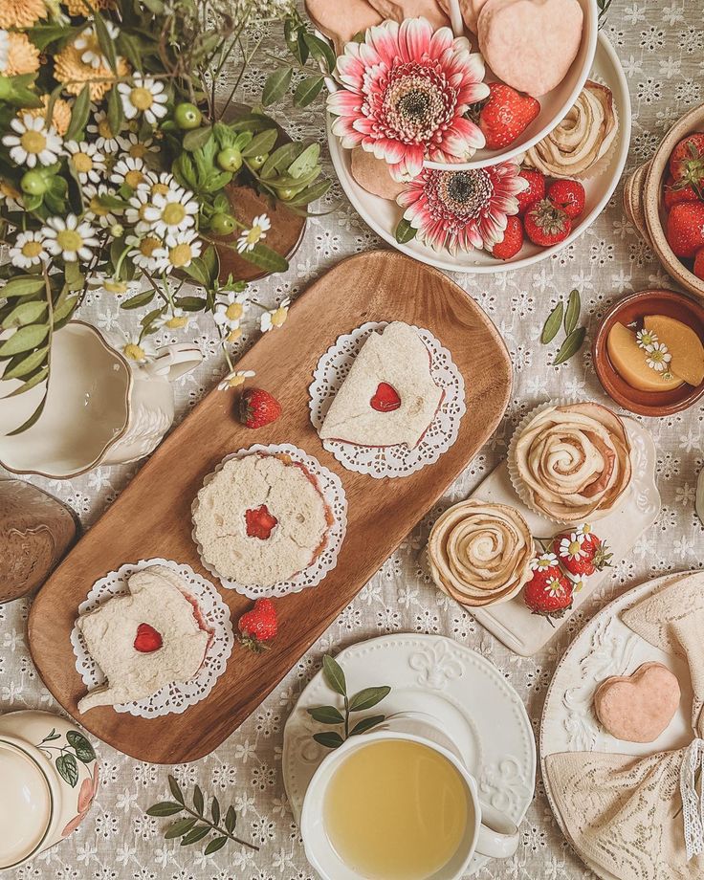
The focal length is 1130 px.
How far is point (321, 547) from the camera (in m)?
0.716
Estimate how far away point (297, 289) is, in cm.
72.8
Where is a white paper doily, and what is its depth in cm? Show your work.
Pixel: (176, 689)
Edge pixels: (86, 599), (222, 671)
Size in pixels = √((222 - 86)² + (671 - 599)²) = 154 px
Physical size ≈ 9.9 cm
Depth = focal length × physical size / size in pixels = 1130 × 9.9 / 154 = 72.6 cm
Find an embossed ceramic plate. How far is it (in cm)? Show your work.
Pixel: (607, 528)
Edge pixels: (493, 633), (653, 446)
Size in pixels = √((653 - 493)² + (633 - 446)²) = 246 px
Physical size ≈ 15.9 cm
Depth = focal length × physical size / size in pixels = 1130 × 15.9 / 246 = 73.0 cm
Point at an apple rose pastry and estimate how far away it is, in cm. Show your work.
Pixel: (572, 461)
Edge pixels: (519, 494), (625, 429)
Size in pixels = √((625 - 519)² + (494 - 429)²) = 124 px
Physical size ≈ 7.7 cm
Depth = focal length × physical size / size in pixels = 1130 × 7.7 / 124 = 70.2 cm
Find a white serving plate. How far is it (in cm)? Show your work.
Pixel: (531, 252)
Edge pixels: (379, 234), (628, 137)
Size in pixels = √((628 - 379)² + (234 - 137)²) = 267 px
Physical size ≈ 16.3 cm
Depth = focal length × physical size / size in pixels = 1130 × 16.3 / 267 = 69.0 cm
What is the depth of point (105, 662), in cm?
71.4
